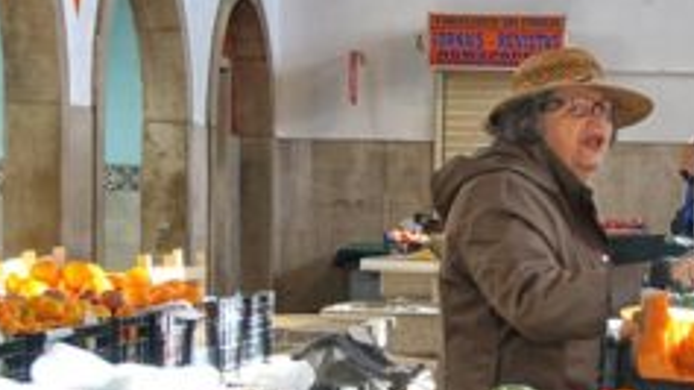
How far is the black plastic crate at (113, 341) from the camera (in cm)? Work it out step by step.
Edge pixels: (51, 342), (161, 325)
Real size ≈ 31.4 cm
Size in pixels = √((161 − 51)² + (342 − 325)²) = 111 px
Focal length ≈ 1720 px
Depth = focal length × real size ÷ size in pixels = 1720 × 31.4 ÷ 111 = 486.6 cm
